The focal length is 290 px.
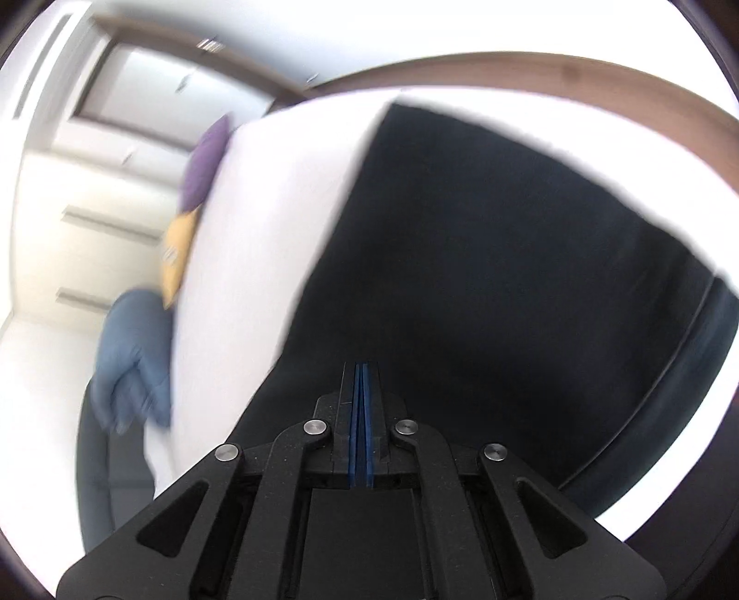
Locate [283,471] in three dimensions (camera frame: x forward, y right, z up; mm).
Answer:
(63, -21, -44)

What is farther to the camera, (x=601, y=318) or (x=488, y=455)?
(x=601, y=318)

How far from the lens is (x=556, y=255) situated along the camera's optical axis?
0.14 meters

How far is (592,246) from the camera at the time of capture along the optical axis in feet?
0.41

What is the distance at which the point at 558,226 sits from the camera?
13.9 centimetres

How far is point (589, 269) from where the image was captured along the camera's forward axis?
125 mm

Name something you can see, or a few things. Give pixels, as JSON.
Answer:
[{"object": "yellow pillow", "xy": [178, 258]}, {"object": "blue quilt", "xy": [132, 356]}]

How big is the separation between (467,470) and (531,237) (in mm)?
137

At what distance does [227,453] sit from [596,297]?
18.2 centimetres

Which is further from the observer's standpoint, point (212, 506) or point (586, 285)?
point (586, 285)

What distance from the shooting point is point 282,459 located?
68 millimetres

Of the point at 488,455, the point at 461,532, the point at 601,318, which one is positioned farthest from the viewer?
the point at 601,318

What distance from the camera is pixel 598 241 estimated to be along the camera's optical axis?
122 millimetres

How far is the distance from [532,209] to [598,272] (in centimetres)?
5.7

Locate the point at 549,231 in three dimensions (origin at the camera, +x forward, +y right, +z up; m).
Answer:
(0.142, 0.110, 0.044)

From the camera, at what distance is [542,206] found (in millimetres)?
146

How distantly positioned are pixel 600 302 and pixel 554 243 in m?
0.04

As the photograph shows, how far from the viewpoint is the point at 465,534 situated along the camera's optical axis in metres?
0.04
